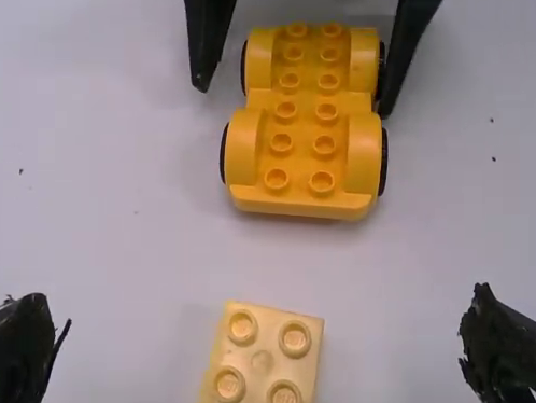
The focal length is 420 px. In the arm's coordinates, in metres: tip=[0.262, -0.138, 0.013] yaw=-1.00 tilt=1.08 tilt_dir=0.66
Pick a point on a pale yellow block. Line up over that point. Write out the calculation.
Pale yellow block: pixel (261, 362)
Spot straight below the gripper: (276, 352)
Error right in the picture ≈ -0.005 m
Error up in the picture ≈ -0.003 m
Picture right, in the arm's axes = (cos(yaw), sin(yaw)) = (cos(-1.00), sin(-1.00)) = (0.540, -0.841)
Picture up, in the arm's axes = (-sin(yaw), cos(yaw)) = (0.841, 0.540)
Move = error right · picture right + error up · picture up = -0.005 · (0.540, -0.841) + (-0.003) · (0.841, 0.540) = (-0.005, 0.003) m
New position = tip + move = (0.262, -0.138) + (-0.005, 0.003) = (0.257, -0.135) m
Distance to move = √((-0.005)² + 0.003²) = 0.006 m
Already lined up (within 0.02 m)? 0.006 < 0.02, so yes
